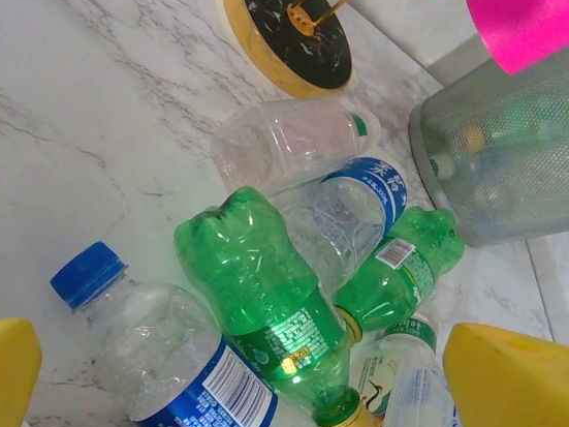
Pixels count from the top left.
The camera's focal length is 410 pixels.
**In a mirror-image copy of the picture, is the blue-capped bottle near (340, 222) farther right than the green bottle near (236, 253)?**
No.

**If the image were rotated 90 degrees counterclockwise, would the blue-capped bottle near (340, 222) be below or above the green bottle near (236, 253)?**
Above.

